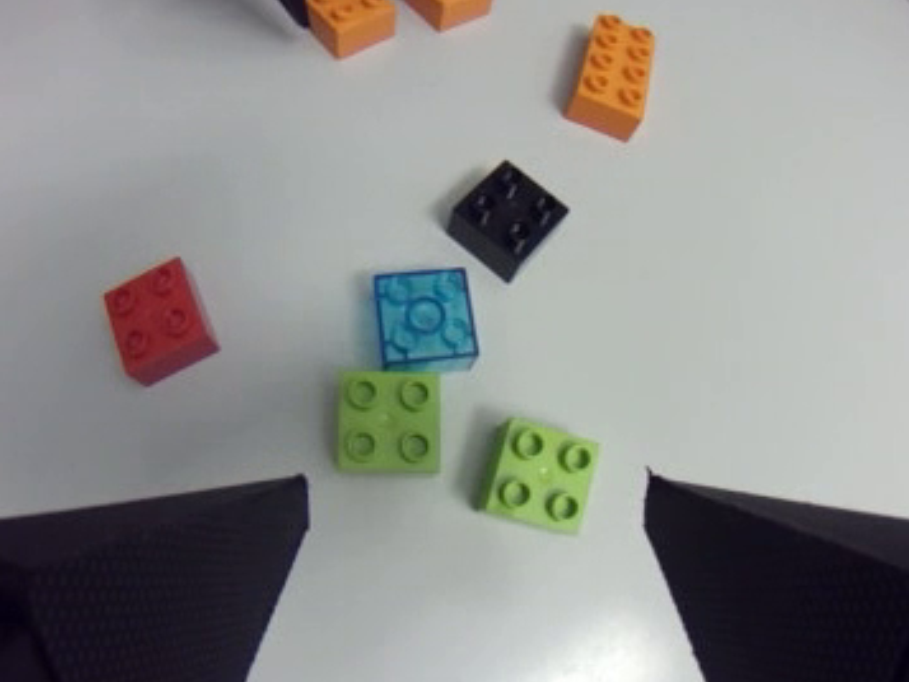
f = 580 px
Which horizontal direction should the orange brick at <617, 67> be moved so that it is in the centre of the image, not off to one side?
left

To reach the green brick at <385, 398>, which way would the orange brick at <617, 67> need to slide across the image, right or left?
left

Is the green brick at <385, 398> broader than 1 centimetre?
yes

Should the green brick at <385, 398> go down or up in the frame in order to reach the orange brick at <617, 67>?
up

